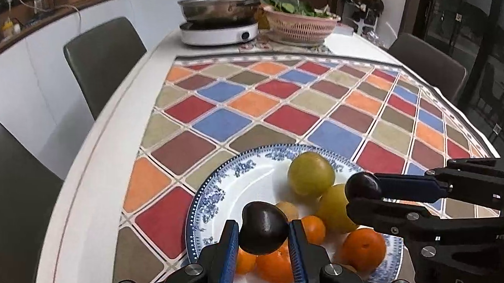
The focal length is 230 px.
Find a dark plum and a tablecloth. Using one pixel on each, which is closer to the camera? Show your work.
Dark plum: at (264, 227), depth ≈ 11.3 cm
Tablecloth: at (284, 101), depth ≈ 39.0 cm
Compare the depths: 11.3 < 39.0
Answer: dark plum
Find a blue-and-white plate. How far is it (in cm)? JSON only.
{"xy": [224, 191], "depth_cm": 24.1}
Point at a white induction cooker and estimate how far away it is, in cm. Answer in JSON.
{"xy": [219, 32], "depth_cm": 54.8}
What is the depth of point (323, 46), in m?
0.665
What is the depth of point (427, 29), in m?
1.231
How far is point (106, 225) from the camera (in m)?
0.208
